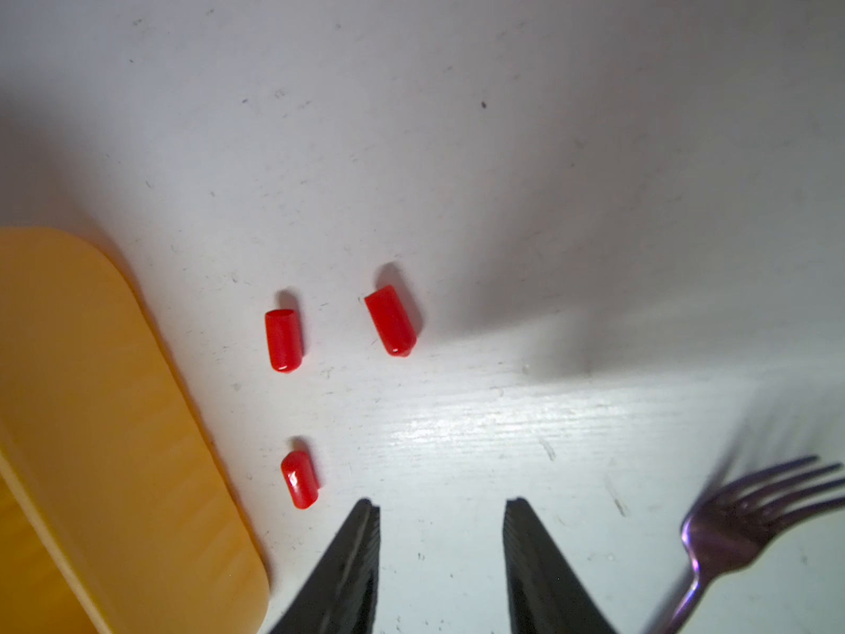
How much approach distance remains between the fingertips and the storage box located at <93, 412>? No need to be exact.
~0.04 m
Measure the gap from the fingertips to the dark fork located at <752, 510>. No need to be exact.
~0.10 m
My fingers vs the storage box located at <93, 412>: how far apart, left to right? No need to be exact.
left 0.13 m
